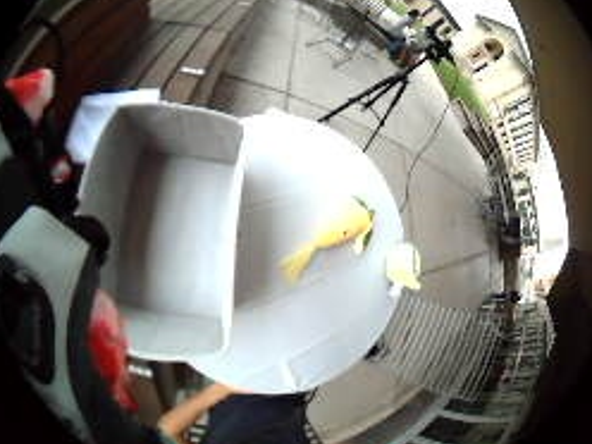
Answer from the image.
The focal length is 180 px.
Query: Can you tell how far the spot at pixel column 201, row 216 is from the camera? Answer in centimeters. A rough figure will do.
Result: Depth: 36 centimeters.
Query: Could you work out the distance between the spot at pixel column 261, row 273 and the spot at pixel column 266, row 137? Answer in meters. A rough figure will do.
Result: They're about 0.34 meters apart.
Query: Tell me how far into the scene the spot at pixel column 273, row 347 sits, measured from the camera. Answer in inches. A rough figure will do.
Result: Close to 15 inches.
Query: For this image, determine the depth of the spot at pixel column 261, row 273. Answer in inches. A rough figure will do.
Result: Its depth is about 16 inches.
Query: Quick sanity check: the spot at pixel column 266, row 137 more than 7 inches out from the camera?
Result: yep
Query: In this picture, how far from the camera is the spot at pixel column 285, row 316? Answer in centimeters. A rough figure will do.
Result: Estimated at 41 centimeters.
